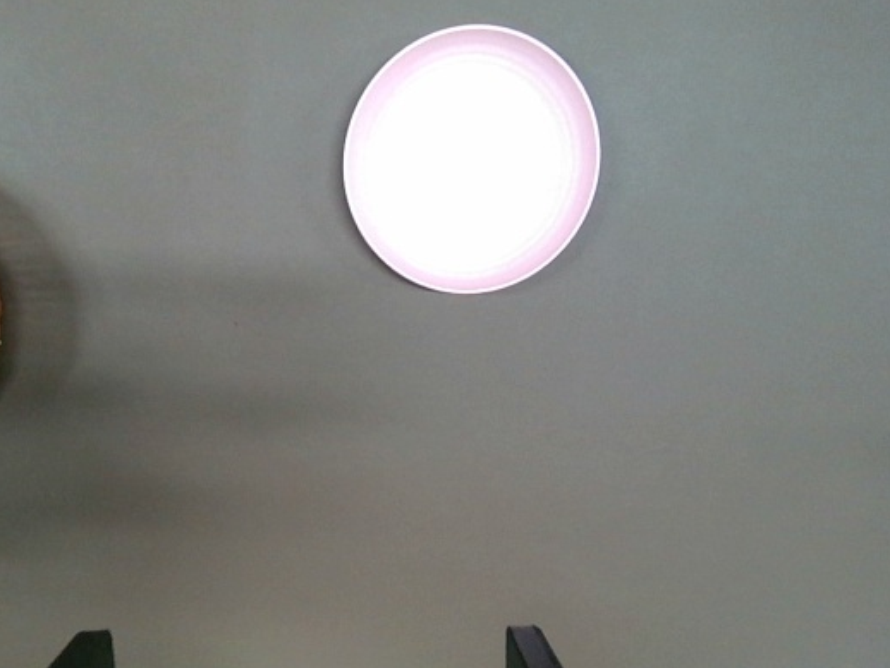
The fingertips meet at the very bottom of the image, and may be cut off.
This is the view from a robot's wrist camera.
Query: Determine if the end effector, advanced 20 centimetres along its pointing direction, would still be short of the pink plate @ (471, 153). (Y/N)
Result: Y
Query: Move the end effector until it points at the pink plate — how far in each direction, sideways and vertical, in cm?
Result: right: 10.6, then up: 20.8
